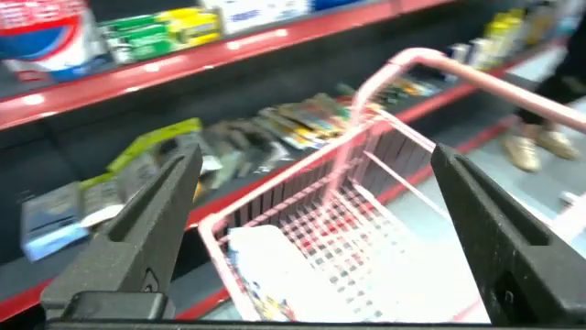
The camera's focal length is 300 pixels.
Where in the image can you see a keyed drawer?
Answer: Not found.
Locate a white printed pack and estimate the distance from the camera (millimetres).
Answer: (265, 266), 505 millimeters
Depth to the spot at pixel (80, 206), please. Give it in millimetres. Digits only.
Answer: 807
